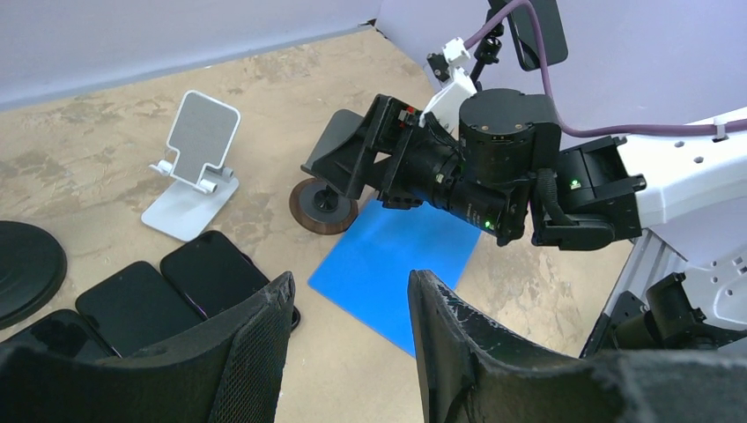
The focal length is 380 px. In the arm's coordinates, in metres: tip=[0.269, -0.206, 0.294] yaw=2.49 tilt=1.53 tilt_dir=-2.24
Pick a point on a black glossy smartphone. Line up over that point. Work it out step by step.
Black glossy smartphone: pixel (133, 307)
Where the gripper would land: below the picture
Error right in the picture: about -0.161 m
Error up in the picture: about 0.087 m
Picture right, in the arm's axes = (cos(yaw), sin(yaw)) = (cos(2.49), sin(2.49)) = (-0.795, 0.606)
Picture up, in the arm's axes = (-sin(yaw), cos(yaw)) = (-0.606, -0.795)
Move = error right * picture right + error up * picture up = -0.161 * (-0.795, 0.606) + 0.087 * (-0.606, -0.795) = (0.075, -0.167) m
New position = tip + move = (0.269, -0.206) + (0.075, -0.167) = (0.344, -0.373) m
Length of the move = sqrt(0.075^2 + (-0.167)^2) = 0.183 m
Lined up before the move (within 0.02 m)? 0.183 >= 0.02, so no
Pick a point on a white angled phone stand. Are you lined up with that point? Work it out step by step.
White angled phone stand: pixel (180, 213)
Where the gripper would land: below the picture
Error right in the picture: about -0.155 m
Error up in the picture: about 0.206 m
Picture right, in the arm's axes = (cos(yaw), sin(yaw)) = (cos(2.49), sin(2.49)) = (-0.795, 0.606)
Picture up, in the arm's axes = (-sin(yaw), cos(yaw)) = (-0.606, -0.795)
Move = error right * picture right + error up * picture up = -0.155 * (-0.795, 0.606) + 0.206 * (-0.606, -0.795) = (-0.002, -0.258) m
New position = tip + move = (0.269, -0.206) + (-0.002, -0.258) = (0.267, -0.464) m
Length of the move = sqrt((-0.002)^2 + (-0.258)^2) = 0.258 m
Lined up (within 0.02 m)? 0.258 >= 0.02, so no
